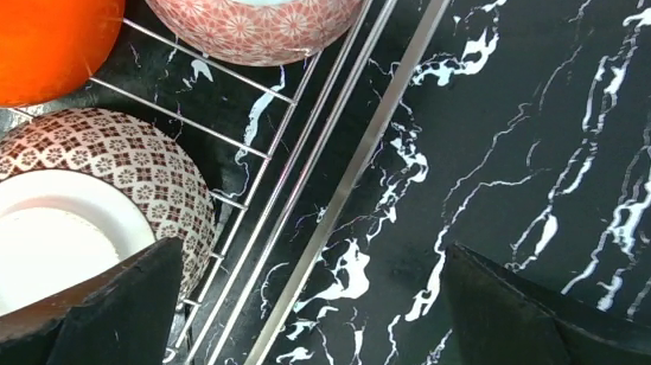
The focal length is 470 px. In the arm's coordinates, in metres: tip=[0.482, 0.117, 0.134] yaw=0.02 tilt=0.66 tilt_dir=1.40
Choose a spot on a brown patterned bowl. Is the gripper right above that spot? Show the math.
Brown patterned bowl: pixel (80, 187)
Spot straight below the gripper: (280, 181)
Offset right in the picture ≈ -0.082 m
Offset up in the picture ≈ 0.016 m
Picture right, in the arm's axes = (cos(yaw), sin(yaw)) = (cos(0.02), sin(0.02)) = (1.000, 0.020)
Picture up, in the arm's axes = (-sin(yaw), cos(yaw)) = (-0.020, 1.000)
Move = offset right * picture right + offset up * picture up = -0.082 * (1.000, 0.020) + 0.016 * (-0.020, 1.000) = (-0.082, 0.014) m
Target = tip + move = (0.482, 0.117) + (-0.082, 0.014) = (0.400, 0.131) m
Distance to move = sqrt((-0.082)^2 + 0.014^2) = 0.083 m
Lined up (within 0.02 m)? 0.083 >= 0.02, so no
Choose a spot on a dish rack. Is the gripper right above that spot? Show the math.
Dish rack: pixel (282, 193)
Spot straight below the gripper: (280, 181)
Offset right in the picture ≈ 0.001 m
Offset up in the picture ≈ -0.007 m
Picture right, in the arm's axes = (cos(yaw), sin(yaw)) = (cos(0.02), sin(0.02)) = (1.000, 0.020)
Picture up, in the arm's axes = (-sin(yaw), cos(yaw)) = (-0.020, 1.000)
Move = offset right * picture right + offset up * picture up = 0.001 * (1.000, 0.020) + (-0.007) * (-0.020, 1.000) = (0.001, -0.007) m
Target = tip + move = (0.482, 0.117) + (0.001, -0.007) = (0.483, 0.110) m
Distance to move = sqrt(0.001^2 + (-0.007)^2) = 0.007 m
Lined up (within 0.02 m)? 0.007 < 0.02, so yes
